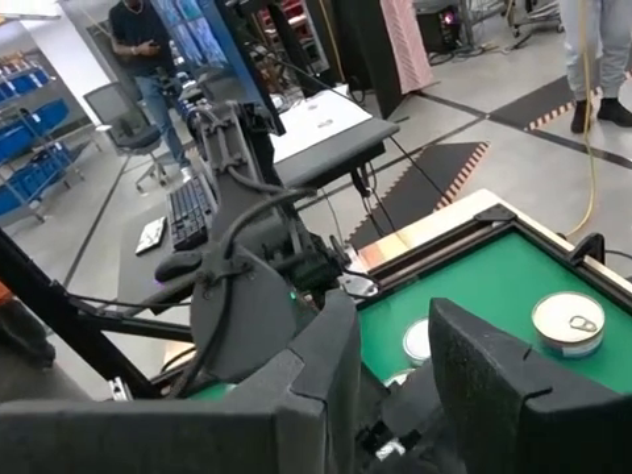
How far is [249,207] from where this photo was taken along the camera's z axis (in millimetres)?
375

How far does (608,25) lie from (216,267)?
9.278 feet

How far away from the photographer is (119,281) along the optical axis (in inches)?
43.37

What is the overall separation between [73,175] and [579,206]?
612.4cm

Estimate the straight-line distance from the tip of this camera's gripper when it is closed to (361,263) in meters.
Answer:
0.761

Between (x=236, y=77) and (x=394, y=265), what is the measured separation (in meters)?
0.540

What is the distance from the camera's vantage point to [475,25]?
5032mm

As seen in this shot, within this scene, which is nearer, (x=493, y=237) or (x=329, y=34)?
(x=493, y=237)

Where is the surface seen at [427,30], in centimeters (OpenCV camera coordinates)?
(125.6, -232.0, 471.3)

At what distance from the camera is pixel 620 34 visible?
2214 mm

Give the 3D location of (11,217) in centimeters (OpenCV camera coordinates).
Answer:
(-349.0, -21.7, 521.3)

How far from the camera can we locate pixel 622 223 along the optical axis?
180.3 centimetres

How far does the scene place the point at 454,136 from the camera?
3.181 m

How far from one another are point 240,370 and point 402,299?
550 mm

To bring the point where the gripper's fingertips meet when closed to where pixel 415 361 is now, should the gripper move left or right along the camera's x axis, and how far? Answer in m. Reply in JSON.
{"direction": "right", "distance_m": 0.127}

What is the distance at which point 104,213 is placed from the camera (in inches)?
182.08

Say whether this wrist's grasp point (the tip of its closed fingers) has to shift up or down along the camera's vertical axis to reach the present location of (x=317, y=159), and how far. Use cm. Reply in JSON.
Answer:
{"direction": "up", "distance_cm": 20.6}

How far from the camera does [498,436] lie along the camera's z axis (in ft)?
0.209

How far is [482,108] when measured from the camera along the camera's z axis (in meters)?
3.396

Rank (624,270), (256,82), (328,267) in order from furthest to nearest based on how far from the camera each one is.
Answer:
(624,270), (256,82), (328,267)

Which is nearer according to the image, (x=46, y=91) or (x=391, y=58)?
(x=391, y=58)

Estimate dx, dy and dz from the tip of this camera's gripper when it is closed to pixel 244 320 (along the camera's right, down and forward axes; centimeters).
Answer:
(-6.2, 3.0, 14.7)

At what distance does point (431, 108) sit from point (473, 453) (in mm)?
4048

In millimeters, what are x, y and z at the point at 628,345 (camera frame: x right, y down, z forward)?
(403, 141, 512)

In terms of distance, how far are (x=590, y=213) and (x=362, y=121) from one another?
142.8cm

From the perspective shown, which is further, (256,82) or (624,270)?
(624,270)

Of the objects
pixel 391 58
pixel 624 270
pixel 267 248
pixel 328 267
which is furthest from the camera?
pixel 391 58
